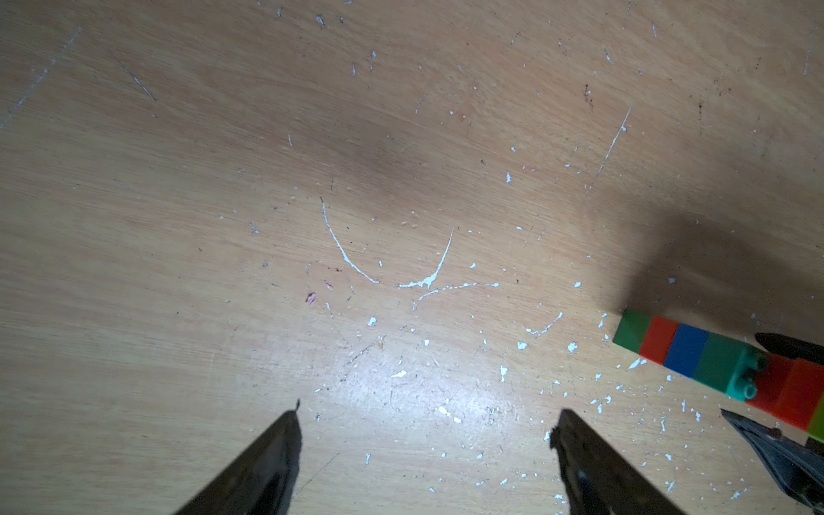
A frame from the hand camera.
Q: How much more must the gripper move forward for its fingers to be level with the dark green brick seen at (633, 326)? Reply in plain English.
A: 5.4 inches from the fingertips.
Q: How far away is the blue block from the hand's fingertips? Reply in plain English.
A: Estimated at 8.3 inches.
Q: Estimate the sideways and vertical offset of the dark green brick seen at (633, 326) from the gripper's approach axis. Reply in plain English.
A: You'd move 7.4 inches to the right and 2.9 inches down.
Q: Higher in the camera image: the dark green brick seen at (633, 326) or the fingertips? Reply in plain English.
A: In the camera image, the dark green brick seen at (633, 326) appears higher than the fingertips.
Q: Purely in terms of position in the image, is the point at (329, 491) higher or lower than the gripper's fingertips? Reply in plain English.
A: In the image, the point at (329, 491) appears lower than the gripper's fingertips.
